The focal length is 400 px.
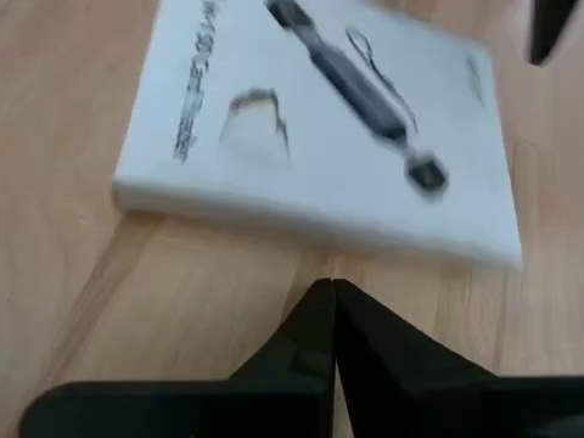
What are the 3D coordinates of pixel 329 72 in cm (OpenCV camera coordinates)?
(1.2, -4.7, 12.7)

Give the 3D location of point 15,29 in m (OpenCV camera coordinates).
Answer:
(-0.083, -0.057, 0.117)

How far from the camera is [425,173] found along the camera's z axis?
124 mm

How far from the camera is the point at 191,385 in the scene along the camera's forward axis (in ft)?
0.113

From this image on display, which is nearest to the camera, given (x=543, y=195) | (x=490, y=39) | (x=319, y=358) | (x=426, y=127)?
(x=319, y=358)

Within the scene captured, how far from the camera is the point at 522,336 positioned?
0.445ft

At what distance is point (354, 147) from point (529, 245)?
0.283ft

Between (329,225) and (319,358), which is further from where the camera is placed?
(329,225)

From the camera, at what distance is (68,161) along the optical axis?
0.358ft

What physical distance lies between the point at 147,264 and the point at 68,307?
0.84 inches

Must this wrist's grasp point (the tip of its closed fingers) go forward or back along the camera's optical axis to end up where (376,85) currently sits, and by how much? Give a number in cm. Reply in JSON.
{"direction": "forward", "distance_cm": 2.2}

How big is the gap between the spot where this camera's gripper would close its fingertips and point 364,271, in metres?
0.020

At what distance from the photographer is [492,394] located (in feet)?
0.113

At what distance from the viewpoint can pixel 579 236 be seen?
0.162m

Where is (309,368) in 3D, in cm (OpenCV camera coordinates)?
(0.3, 2.3, 6.0)

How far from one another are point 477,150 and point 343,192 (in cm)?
5.7

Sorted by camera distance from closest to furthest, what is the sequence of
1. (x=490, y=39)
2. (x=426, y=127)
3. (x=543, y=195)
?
1. (x=426, y=127)
2. (x=543, y=195)
3. (x=490, y=39)

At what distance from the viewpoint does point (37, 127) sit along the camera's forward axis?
11.0 centimetres

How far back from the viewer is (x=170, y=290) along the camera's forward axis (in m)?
0.106

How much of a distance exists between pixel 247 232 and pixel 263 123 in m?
0.032

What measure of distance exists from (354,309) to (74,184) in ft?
0.270

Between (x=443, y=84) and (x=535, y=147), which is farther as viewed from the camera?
(x=535, y=147)

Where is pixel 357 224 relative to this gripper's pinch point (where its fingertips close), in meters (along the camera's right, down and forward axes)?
(0.009, -0.019, 0.002)

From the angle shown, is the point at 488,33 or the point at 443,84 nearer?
the point at 443,84

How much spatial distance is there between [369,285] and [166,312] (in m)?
0.060

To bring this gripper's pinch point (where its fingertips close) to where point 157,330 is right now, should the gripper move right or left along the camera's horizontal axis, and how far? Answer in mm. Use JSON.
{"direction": "left", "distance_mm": 45}

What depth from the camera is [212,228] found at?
0.114 metres
